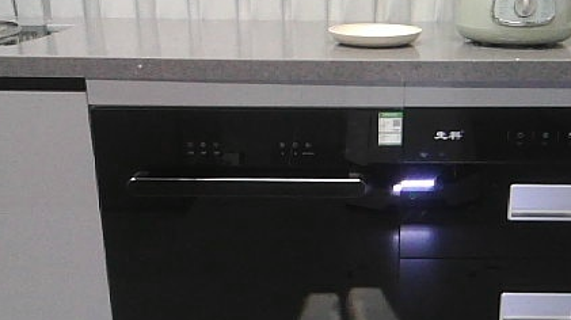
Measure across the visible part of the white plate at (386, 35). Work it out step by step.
Actual span ≈ 17.4 cm
Edge pixels: (331, 35), (418, 35)
Span in pixels = 418 − 331 = 87 px
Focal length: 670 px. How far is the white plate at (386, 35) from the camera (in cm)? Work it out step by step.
Depth = focal length × actual span / span in pixels = 670 × 17.4 / 87 = 134.0 cm
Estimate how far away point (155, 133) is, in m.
1.26
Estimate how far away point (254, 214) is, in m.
1.31
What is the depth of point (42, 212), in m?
1.31
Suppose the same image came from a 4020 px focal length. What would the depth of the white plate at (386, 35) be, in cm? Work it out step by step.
Depth = focal length × actual span / span in pixels = 4020 × 17.4 / 87 = 804.0 cm
